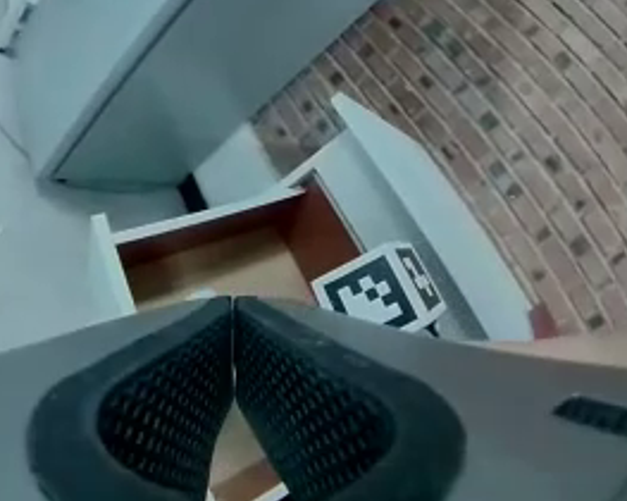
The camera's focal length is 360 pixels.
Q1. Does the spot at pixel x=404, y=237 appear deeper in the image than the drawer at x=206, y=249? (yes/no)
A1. no

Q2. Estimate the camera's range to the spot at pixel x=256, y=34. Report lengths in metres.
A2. 0.717 m

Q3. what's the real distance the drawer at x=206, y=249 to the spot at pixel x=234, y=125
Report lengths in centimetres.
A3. 70.2 cm

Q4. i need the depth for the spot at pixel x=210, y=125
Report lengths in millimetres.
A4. 1004 mm

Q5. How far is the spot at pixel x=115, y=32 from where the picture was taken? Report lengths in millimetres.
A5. 553 mm

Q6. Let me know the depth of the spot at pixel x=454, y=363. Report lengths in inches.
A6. 3.5 in

